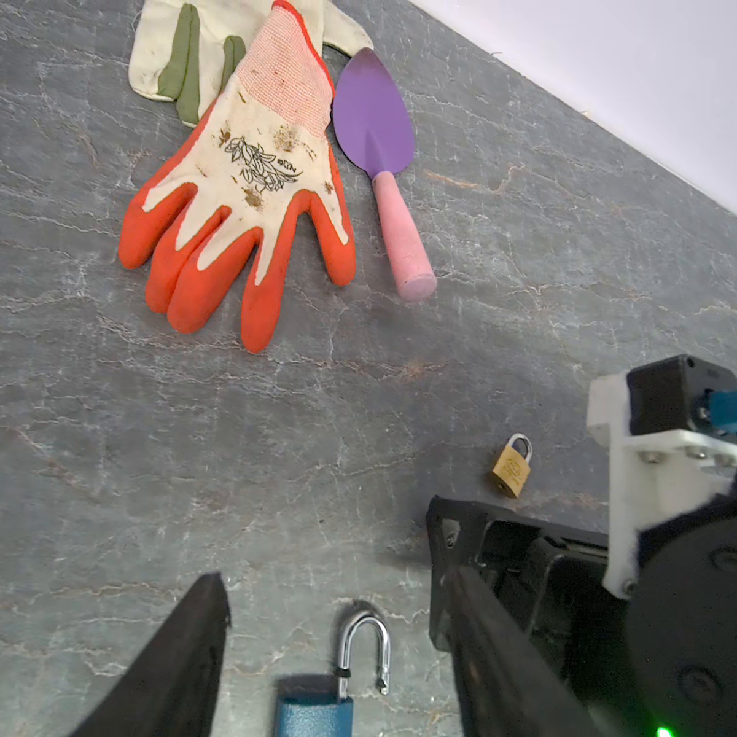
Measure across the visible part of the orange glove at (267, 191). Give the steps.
Physical size ≈ 12.0 cm
Opposite edges: (190, 136), (354, 254)
Size in pixels = √((354 - 190)² + (254 - 136)²) = 202 px
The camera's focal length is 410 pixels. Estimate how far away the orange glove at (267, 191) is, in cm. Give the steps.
Distance from the camera = focal length × physical size / size in pixels = 410 × 12.0 / 202 = 24.4 cm
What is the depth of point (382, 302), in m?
0.30
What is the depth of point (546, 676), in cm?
6.5
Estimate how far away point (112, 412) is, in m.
0.21
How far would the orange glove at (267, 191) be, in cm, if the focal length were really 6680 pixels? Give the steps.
Distance from the camera = focal length × physical size / size in pixels = 6680 × 12.0 / 202 = 396.8 cm
